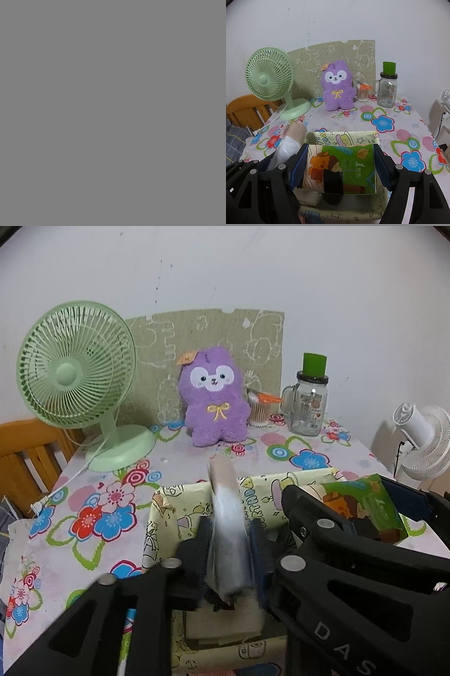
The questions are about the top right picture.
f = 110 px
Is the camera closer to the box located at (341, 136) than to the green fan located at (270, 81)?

yes

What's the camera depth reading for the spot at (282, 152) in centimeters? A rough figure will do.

Depth: 12 cm.

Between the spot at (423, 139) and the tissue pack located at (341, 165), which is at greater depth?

The spot at (423, 139) is further.

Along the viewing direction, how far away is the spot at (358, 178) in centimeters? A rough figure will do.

The depth is 8 cm.

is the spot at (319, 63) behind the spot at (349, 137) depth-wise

yes

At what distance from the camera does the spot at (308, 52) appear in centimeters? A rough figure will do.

Maybe 45 cm.

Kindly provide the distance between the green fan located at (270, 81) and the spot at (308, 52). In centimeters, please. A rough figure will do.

Roughly 25 cm.

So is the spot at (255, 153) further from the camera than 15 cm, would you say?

yes

